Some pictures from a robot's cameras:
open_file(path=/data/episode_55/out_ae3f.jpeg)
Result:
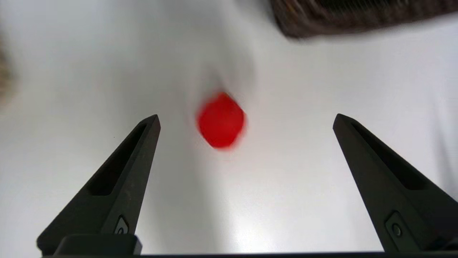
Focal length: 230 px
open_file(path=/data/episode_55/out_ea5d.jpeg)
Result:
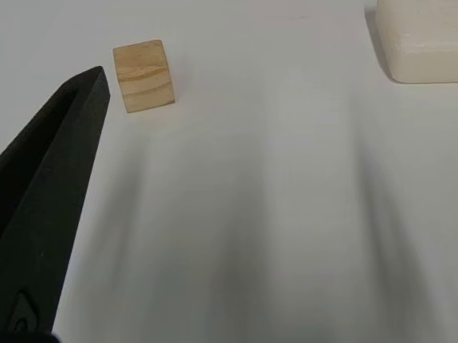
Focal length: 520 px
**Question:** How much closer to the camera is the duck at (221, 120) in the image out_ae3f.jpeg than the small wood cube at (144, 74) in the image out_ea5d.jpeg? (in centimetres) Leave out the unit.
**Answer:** 5.3

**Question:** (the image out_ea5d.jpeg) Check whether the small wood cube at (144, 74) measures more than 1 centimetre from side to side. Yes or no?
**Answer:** yes

